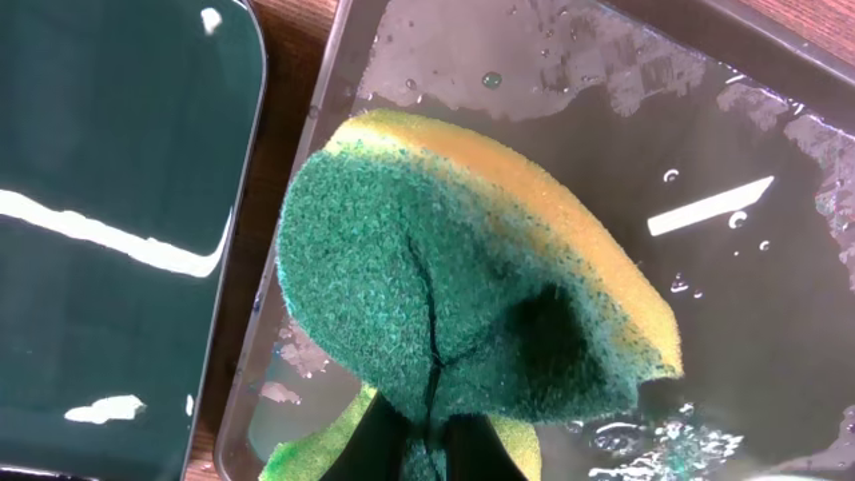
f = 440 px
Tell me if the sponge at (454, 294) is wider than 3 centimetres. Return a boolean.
True
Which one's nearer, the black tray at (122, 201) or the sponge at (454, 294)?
The sponge
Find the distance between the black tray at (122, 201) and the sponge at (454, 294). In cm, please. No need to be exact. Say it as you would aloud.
Sixteen centimetres
